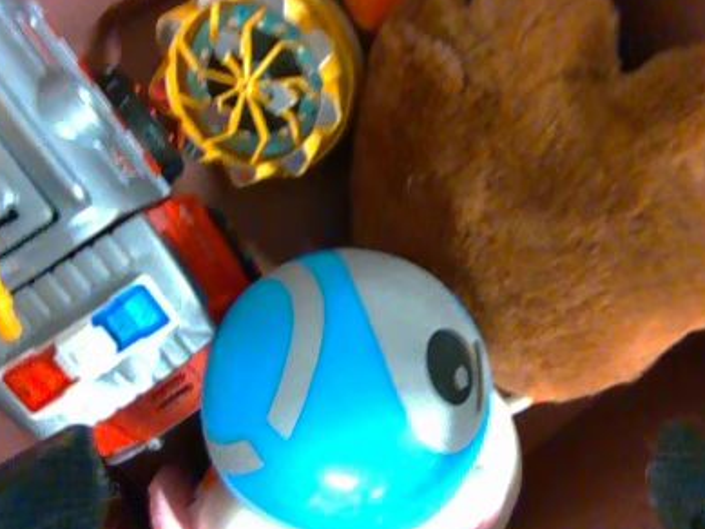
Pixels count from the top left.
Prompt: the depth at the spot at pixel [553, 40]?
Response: approximately 12.8 centimeters

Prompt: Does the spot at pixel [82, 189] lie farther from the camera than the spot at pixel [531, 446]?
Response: no

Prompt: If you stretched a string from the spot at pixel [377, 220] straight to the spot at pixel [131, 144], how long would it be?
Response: approximately 6.2 centimeters

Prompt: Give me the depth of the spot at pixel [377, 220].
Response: approximately 15.4 centimeters

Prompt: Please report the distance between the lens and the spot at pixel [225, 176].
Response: approximately 17.8 centimeters

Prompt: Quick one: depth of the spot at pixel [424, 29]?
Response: approximately 13.5 centimeters

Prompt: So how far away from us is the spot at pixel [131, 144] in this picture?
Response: approximately 12.1 centimeters

